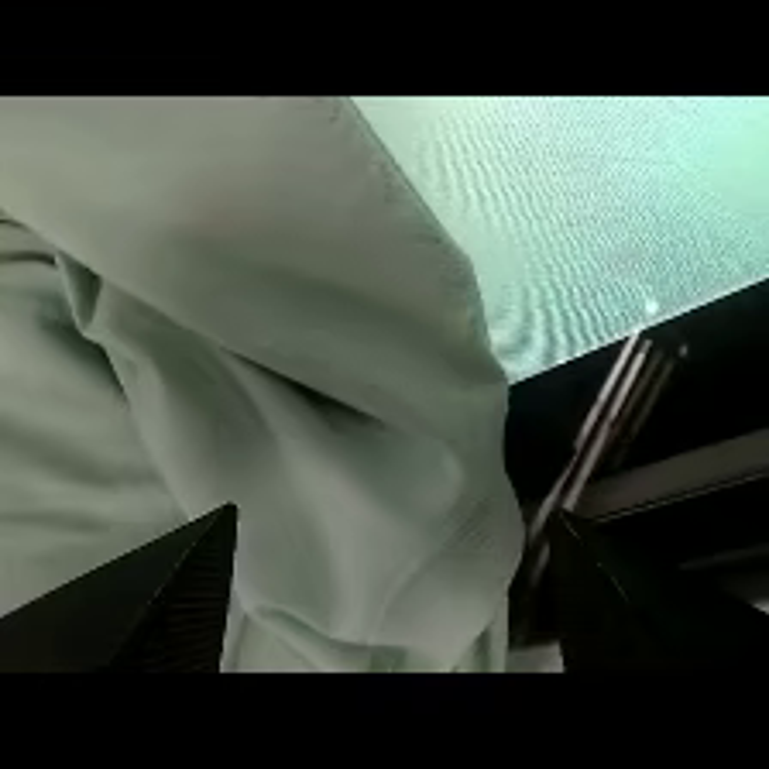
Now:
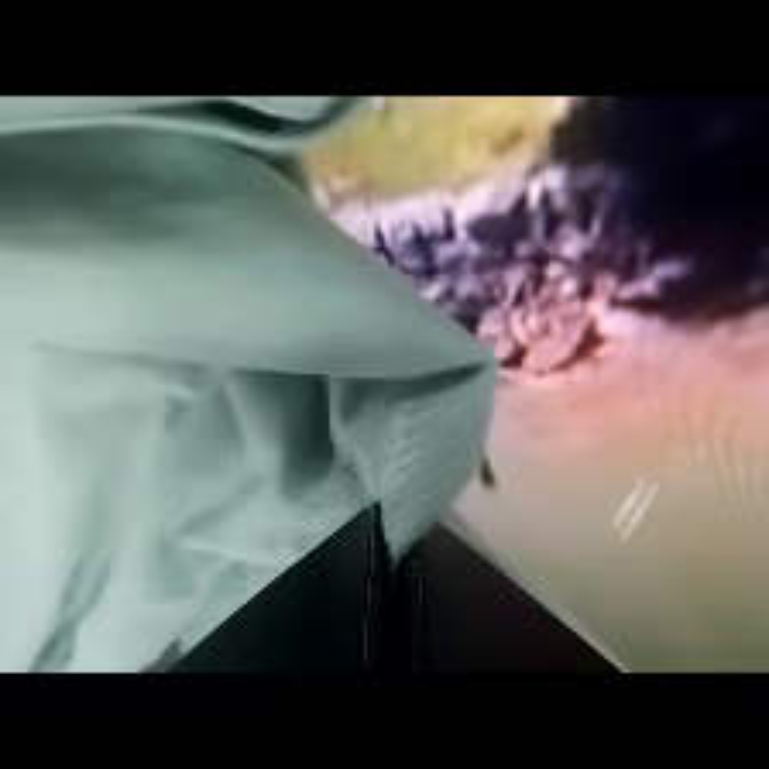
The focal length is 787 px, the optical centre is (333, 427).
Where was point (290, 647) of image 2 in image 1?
on the gripper
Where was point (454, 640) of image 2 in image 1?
on the gripper
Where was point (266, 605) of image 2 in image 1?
on the gripper
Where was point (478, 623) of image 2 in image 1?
on the gripper
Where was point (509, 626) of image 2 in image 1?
on the gripper
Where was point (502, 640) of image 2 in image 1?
on the gripper
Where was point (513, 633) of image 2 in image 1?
on the gripper
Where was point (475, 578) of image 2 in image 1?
on the gripper
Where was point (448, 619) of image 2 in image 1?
on the gripper
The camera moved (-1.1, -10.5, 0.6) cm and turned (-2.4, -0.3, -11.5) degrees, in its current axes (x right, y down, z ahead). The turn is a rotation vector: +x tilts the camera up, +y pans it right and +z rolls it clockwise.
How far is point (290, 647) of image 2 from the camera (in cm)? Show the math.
Match in image 1: it moves with the camera, so can't triangulate
Estimated depth ≈ 10.9 cm
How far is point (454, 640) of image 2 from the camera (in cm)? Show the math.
Match in image 1: it moves with the camera, so can't triangulate
Estimated depth ≈ 11.8 cm
